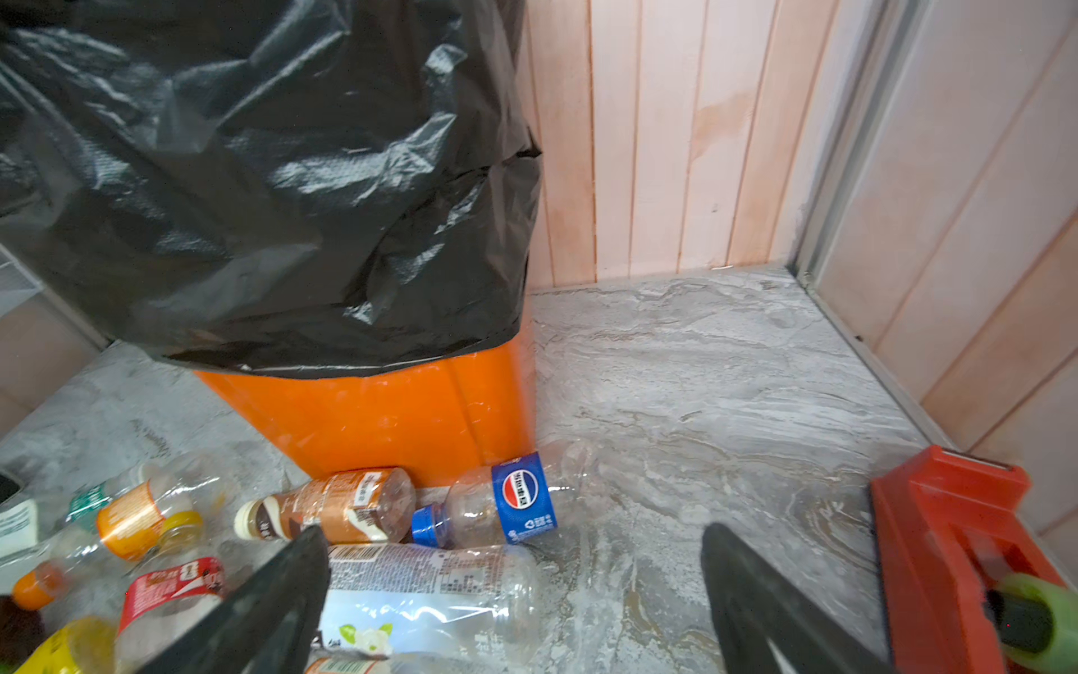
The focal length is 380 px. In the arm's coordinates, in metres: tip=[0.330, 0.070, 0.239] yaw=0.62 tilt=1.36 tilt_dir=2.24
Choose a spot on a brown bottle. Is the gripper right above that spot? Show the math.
Brown bottle: at (333, 504)
Where the gripper would land: below the image
Error right in the image ≈ -0.174 m
Error up in the image ≈ 0.111 m
Image right, in the arm's axes = (cos(yaw), sin(yaw)) = (cos(0.62), sin(0.62)) = (0.814, 0.581)
Image up, in the arm's axes = (-sin(yaw), cos(yaw)) = (-0.581, 0.814)
Move = error right × image right + error up × image up = -0.174 × (0.814, 0.581) + 0.111 × (-0.581, 0.814) = (-0.206, -0.011) m
Goal = tip + move = (0.330, 0.070) + (-0.206, -0.011) = (0.124, 0.059) m
Length of the move = √((-0.206)² + (-0.011)²) = 0.206 m
Lined up (within 0.02 m)? 0.206 ≥ 0.02, so no
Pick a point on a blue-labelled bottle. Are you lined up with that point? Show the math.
Blue-labelled bottle: at (512, 496)
Where the gripper would land: below the image
Error right in the image ≈ -0.030 m
Error up in the image ≈ 0.105 m
Image right, in the arm's axes = (cos(yaw), sin(yaw)) = (cos(0.62), sin(0.62)) = (0.814, 0.581)
Image up, in the arm's axes = (-sin(yaw), cos(yaw)) = (-0.581, 0.814)
Move = error right × image right + error up × image up = -0.030 × (0.814, 0.581) + 0.105 × (-0.581, 0.814) = (-0.085, 0.068) m
Goal = tip + move = (0.330, 0.070) + (-0.085, 0.068) = (0.245, 0.138) m
Length of the move = √((-0.085)² + 0.068²) = 0.109 m
Lined up (within 0.02 m)? 0.109 ≥ 0.02, so no
